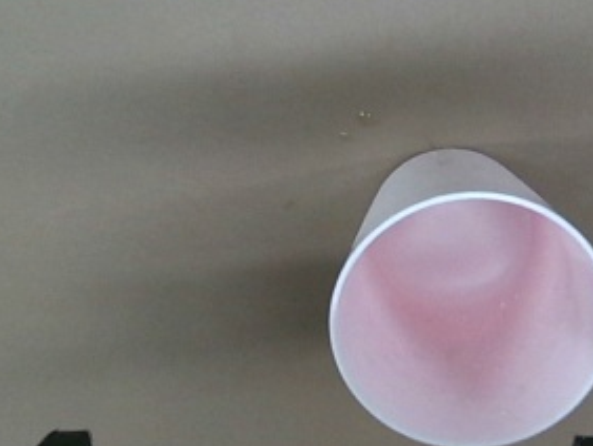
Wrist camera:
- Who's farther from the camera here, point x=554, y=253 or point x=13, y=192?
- point x=13, y=192
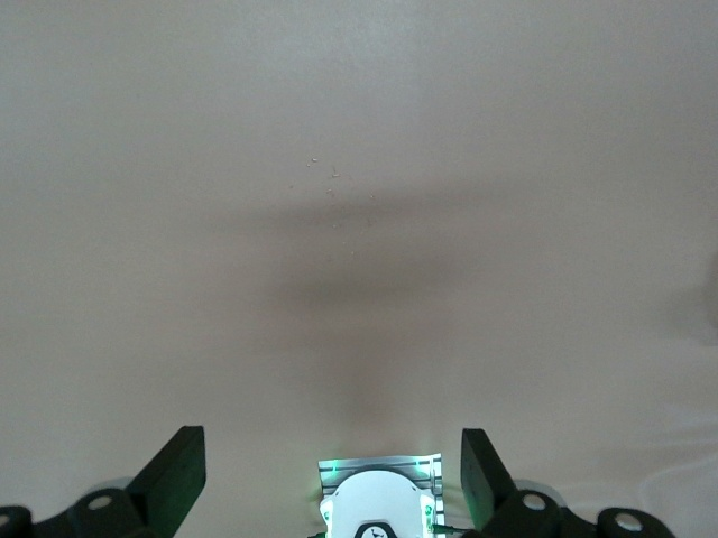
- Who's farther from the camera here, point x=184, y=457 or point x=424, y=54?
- point x=424, y=54
